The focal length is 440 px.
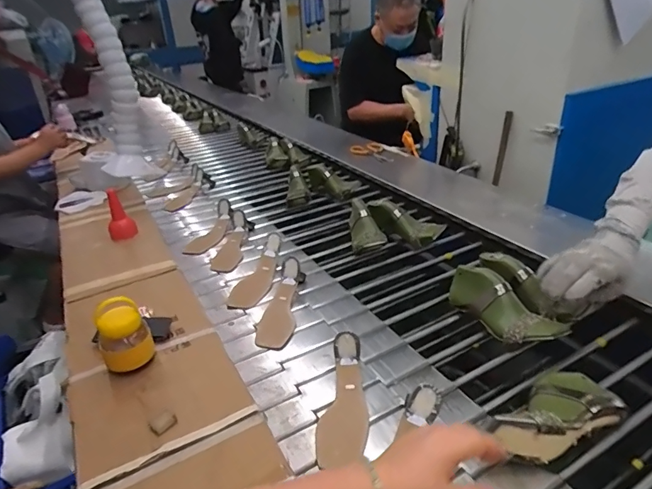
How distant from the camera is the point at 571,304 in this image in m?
0.788

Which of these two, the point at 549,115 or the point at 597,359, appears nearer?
the point at 597,359

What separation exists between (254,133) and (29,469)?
151.5cm

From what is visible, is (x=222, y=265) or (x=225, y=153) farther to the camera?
(x=225, y=153)

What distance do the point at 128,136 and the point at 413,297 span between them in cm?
92.5

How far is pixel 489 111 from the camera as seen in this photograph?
4.712ft

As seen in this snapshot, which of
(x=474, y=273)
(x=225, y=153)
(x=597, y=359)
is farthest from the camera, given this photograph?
(x=225, y=153)

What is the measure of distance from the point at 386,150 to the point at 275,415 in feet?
3.907

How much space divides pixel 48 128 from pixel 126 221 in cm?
61.4

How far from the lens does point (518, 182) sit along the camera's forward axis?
4.460 feet

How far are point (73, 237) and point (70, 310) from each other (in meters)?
0.296

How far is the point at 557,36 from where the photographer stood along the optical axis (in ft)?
4.032

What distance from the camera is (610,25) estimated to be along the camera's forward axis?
1.153 m

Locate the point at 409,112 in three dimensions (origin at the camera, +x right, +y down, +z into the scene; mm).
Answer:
(336, -532, 1764)

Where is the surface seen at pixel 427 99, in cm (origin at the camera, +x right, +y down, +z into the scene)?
(37.5, -53.6, 161.5)

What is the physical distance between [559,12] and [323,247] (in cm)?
91.6

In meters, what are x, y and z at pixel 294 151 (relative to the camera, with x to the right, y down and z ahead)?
(-0.119, -0.357, 1.676)

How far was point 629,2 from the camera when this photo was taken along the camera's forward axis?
3.677 feet

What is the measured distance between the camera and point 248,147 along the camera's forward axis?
1.953 metres

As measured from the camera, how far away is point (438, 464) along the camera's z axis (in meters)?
0.413

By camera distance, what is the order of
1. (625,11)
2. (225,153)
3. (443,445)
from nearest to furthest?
(443,445) < (625,11) < (225,153)

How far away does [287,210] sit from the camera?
1353 mm

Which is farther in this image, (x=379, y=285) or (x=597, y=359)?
(x=379, y=285)
